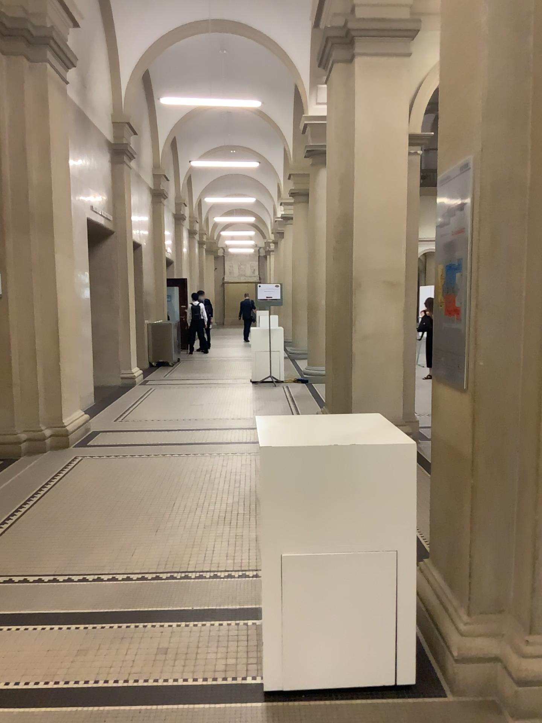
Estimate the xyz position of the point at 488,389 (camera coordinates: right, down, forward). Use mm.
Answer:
(846, 140, 2322)

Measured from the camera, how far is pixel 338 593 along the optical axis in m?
2.30

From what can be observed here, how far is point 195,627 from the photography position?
9.24 ft

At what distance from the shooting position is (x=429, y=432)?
2746 mm

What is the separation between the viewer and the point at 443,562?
2613mm

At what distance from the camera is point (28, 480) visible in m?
4.90

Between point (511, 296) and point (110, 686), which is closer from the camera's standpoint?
point (511, 296)

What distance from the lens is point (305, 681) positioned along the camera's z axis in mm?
2326

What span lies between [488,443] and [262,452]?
0.88m

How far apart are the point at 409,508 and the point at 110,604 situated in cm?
166

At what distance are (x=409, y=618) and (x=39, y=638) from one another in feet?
5.44

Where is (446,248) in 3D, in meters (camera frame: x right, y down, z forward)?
(0.74, -0.44, 2.52)

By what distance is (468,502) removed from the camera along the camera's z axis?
2.43m

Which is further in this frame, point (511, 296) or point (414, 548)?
point (414, 548)

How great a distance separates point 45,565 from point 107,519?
2.24 feet

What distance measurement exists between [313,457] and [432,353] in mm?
798

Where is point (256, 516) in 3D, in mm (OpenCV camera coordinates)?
(-51, 640, 2352)

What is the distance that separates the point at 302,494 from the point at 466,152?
1493mm

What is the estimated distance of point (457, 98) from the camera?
2387mm

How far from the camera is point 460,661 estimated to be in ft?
7.66
